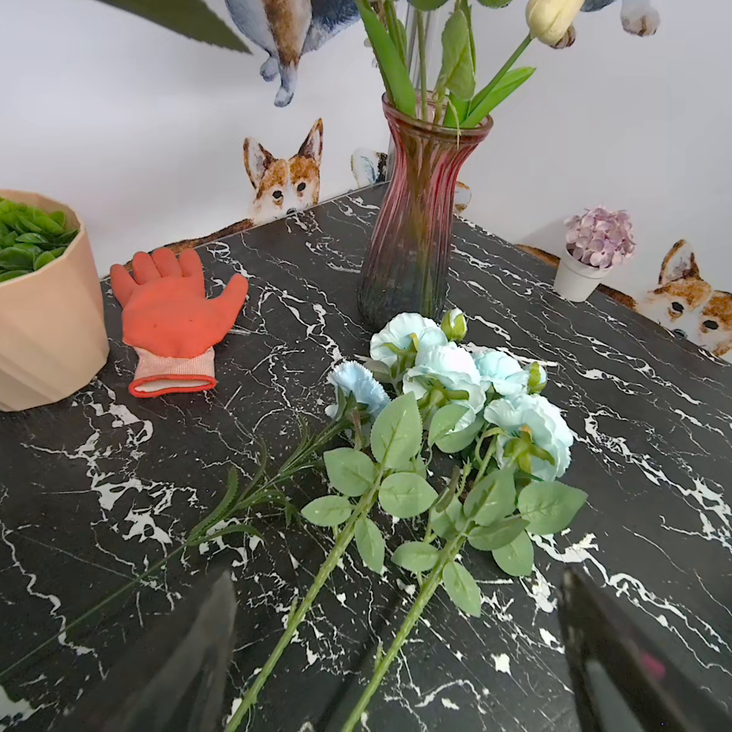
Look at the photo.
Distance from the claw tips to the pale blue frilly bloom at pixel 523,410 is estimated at 263mm.
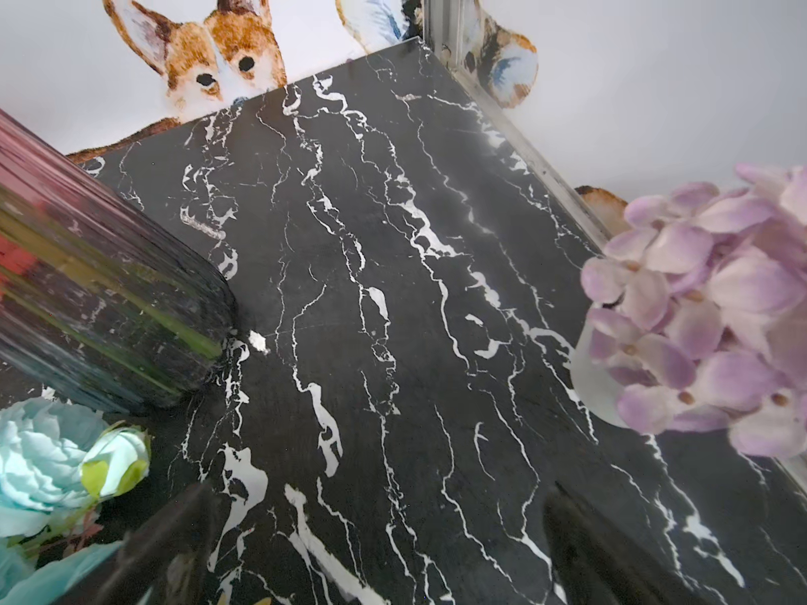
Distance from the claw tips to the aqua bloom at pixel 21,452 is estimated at 176mm.
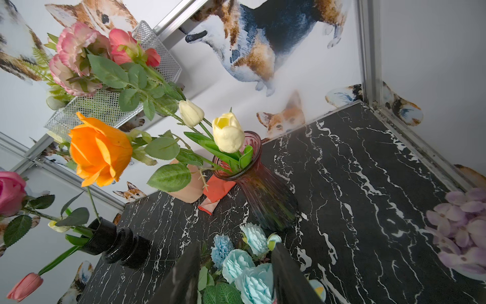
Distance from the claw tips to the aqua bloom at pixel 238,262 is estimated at 272mm.
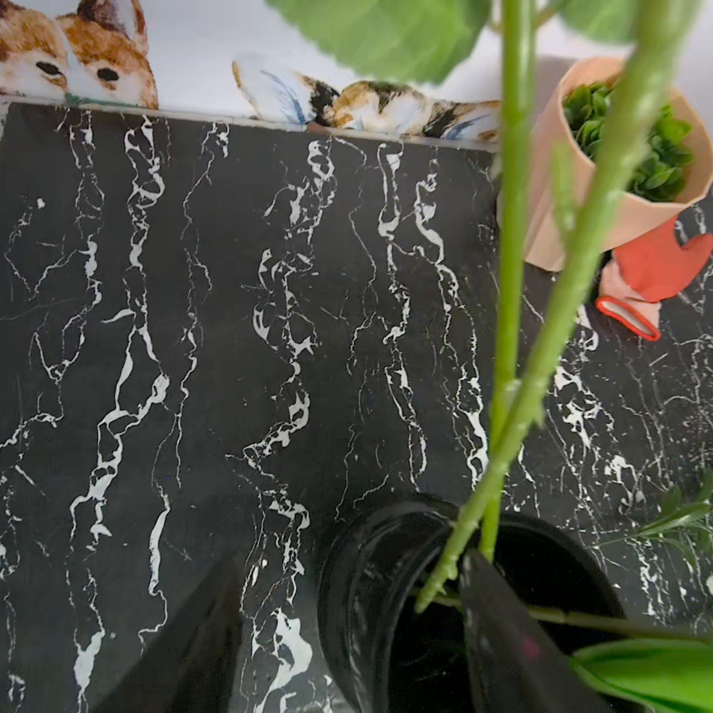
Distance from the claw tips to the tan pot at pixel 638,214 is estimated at 313mm.
